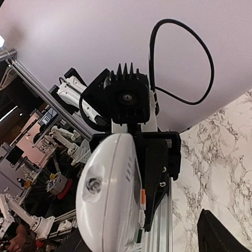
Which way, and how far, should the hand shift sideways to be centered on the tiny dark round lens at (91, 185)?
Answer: left 2.2 cm
